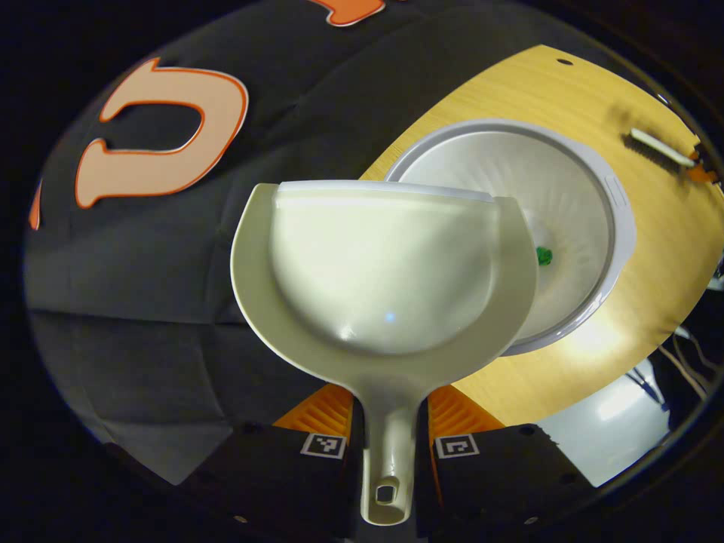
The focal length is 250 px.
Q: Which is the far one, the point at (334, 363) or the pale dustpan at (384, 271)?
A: the pale dustpan at (384, 271)
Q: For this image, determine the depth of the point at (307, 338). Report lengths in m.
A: 0.137 meters
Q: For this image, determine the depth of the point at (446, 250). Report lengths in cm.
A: 14.7 centimeters
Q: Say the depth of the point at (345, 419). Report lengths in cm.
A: 8.4 centimeters
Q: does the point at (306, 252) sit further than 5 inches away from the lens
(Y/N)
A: Y
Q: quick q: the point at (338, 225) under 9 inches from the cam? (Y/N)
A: Y
